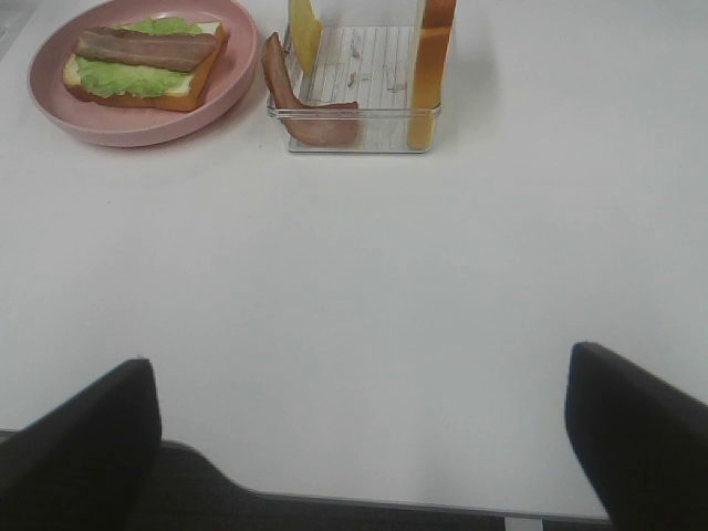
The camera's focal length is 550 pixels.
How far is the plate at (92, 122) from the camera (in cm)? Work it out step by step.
Real span ≈ 19.5 cm
Edge pixels: (28, 73), (253, 73)
Span in pixels = 253 − 28 = 225 px
Depth = focal length × real span / span in pixels = 550 × 19.5 / 225 = 47.7 cm
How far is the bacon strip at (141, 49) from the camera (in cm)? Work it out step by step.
Real span ≈ 12.8 cm
Edge pixels: (74, 45), (209, 53)
Span in pixels = √((209 − 74)² + (53 − 45)²) = 135 px
Depth = focal length × real span / span in pixels = 550 × 12.8 / 135 = 52.1 cm
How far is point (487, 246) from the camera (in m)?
0.388
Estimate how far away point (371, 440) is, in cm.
31.9
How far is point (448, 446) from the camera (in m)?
0.315
